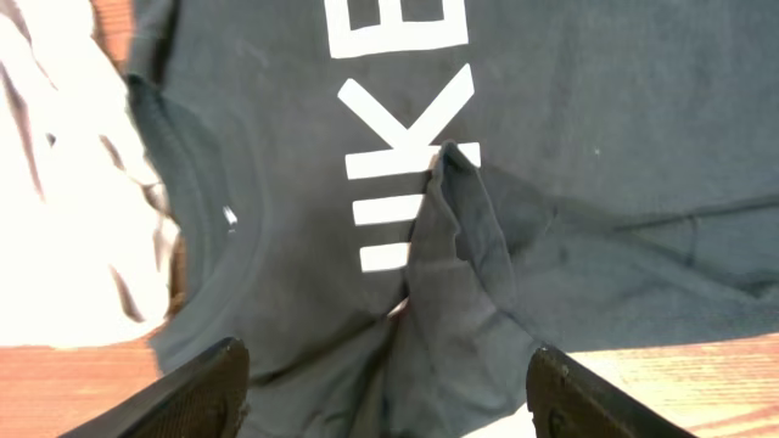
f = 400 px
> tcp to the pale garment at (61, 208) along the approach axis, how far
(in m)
0.144 metres.
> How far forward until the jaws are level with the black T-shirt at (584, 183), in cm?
15.9 centimetres.
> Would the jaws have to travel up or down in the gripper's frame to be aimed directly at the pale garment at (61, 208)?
Down.
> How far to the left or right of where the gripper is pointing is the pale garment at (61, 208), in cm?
Left 19.9 centimetres.
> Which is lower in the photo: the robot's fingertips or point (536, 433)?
Point (536, 433).
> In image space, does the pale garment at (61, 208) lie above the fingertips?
Yes.
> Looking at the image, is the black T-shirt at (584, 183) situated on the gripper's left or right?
Right.
